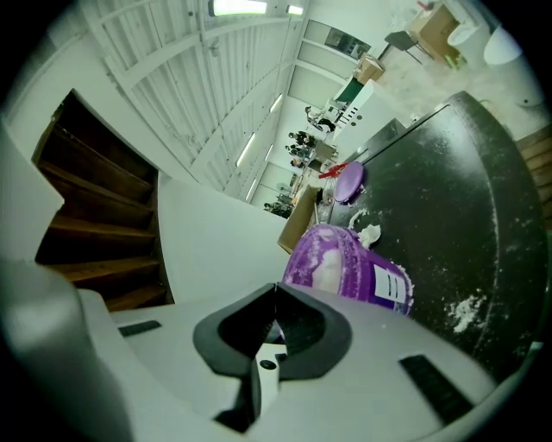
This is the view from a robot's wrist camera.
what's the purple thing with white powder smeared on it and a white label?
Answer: it looks like a plastic tub or bucket.
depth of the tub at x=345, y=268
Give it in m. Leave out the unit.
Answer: 0.108
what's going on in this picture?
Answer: a gripper is pointed at a powder-smeared purple container on a dark, dusty tabletop in a big workshop-like room with a white ceiling and wooden stairs off to the side.
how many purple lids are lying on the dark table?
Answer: there's one.
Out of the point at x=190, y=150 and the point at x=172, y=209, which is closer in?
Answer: point at x=172, y=209
